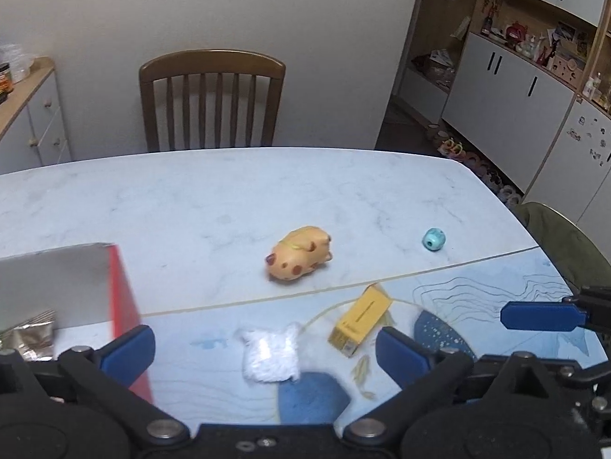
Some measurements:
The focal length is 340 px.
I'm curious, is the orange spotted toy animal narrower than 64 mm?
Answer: Yes.
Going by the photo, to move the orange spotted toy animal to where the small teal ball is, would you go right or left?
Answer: Right.
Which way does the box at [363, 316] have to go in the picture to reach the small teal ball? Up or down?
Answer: Up.
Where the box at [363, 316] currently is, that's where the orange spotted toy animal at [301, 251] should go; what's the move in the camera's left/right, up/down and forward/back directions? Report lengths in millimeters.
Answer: 58 mm to the right, 63 mm down and 38 mm back.
